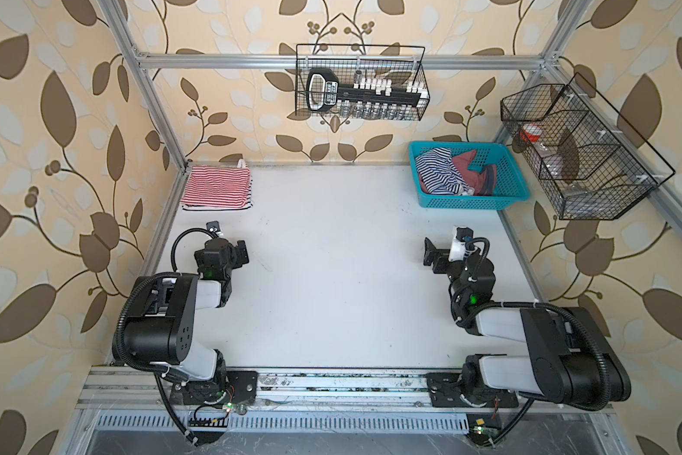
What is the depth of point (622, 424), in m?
0.72
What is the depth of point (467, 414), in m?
0.72
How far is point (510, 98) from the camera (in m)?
0.86
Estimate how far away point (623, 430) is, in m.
0.71
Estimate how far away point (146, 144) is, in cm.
103.5
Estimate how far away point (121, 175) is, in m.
0.90
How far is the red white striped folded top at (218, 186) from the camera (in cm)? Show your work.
Edge pixels: (184, 188), (252, 183)
True size ≈ 23.3 cm
Size in the image = √((252 − 184)² + (188 − 183)²) = 68 px
Focal length ≈ 320 px
Distance from the camera = focal length × true size ÷ size in the image = 320 × 23.3 ÷ 68 = 109.6 cm
